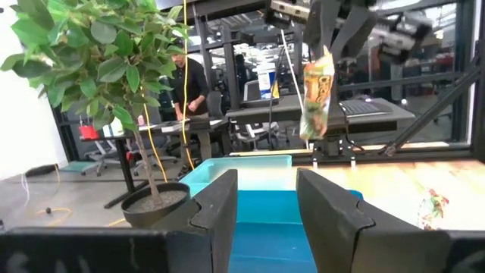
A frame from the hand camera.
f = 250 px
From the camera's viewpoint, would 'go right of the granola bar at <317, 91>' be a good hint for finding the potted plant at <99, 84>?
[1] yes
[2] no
[2] no
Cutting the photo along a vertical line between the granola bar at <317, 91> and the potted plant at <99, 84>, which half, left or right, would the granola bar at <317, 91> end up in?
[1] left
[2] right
[2] right
